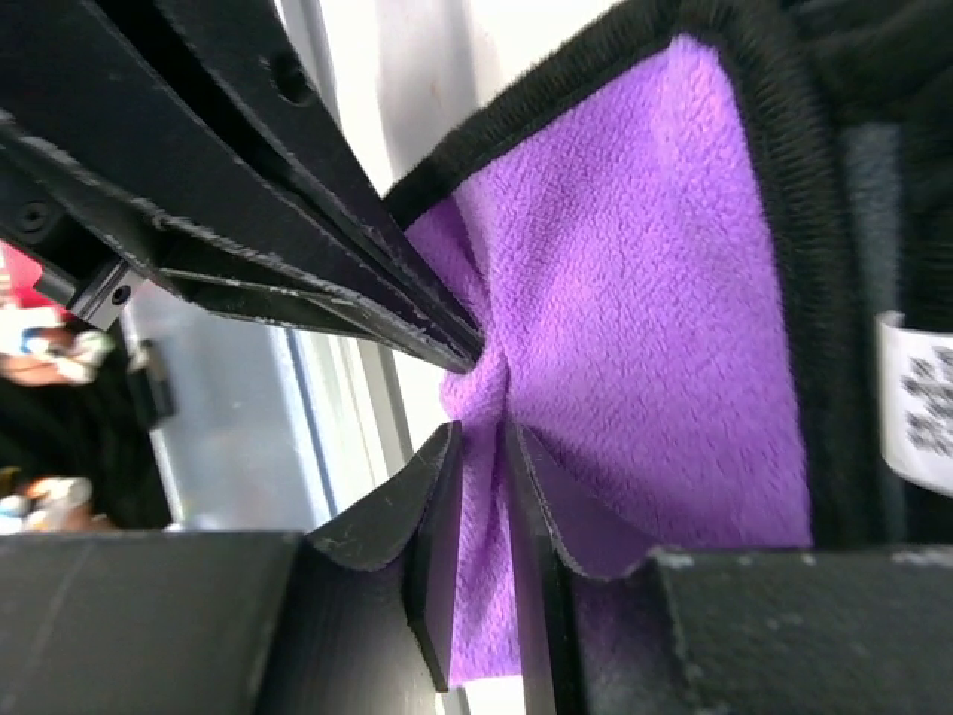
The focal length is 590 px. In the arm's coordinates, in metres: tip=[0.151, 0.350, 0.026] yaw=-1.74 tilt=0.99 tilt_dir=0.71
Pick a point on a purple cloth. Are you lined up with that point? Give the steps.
Purple cloth: pixel (606, 253)
Spot straight below the gripper: (502, 430)
Offset right in the image ≈ 0.029 m
Offset up in the image ≈ 0.049 m
Image right, in the arm's axes = (cos(yaw), sin(yaw)) = (cos(-1.74), sin(-1.74)) = (-0.168, -0.986)
Image up, in the arm's axes = (-sin(yaw), cos(yaw)) = (0.986, -0.168)
Move = offset right × image right + offset up × image up = 0.029 × (-0.168, -0.986) + 0.049 × (0.986, -0.168) = (0.043, -0.037) m
Target = tip + move = (0.151, 0.350) + (0.043, -0.037) = (0.194, 0.313) m
Length of the move = √(0.043² + (-0.037)²) = 0.057 m
Lined up (within 0.02 m)? 0.057 ≥ 0.02, so no
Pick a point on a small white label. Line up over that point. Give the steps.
Small white label: pixel (915, 358)
Spot straight below the gripper: (502, 430)
Offset right in the image ≈ 0.086 m
Offset up in the image ≈ 0.041 m
Image right, in the arm's axes = (cos(yaw), sin(yaw)) = (cos(-1.74), sin(-1.74)) = (-0.168, -0.986)
Image up, in the arm's axes = (-sin(yaw), cos(yaw)) = (0.986, -0.168)
Move = offset right × image right + offset up × image up = 0.086 × (-0.168, -0.986) + 0.041 × (0.986, -0.168) = (0.026, -0.092) m
Target = tip + move = (0.151, 0.350) + (0.026, -0.092) = (0.177, 0.258) m
Length of the move = √(0.026² + (-0.092)²) = 0.096 m
Already lined up (within 0.02 m)? 0.096 ≥ 0.02, so no
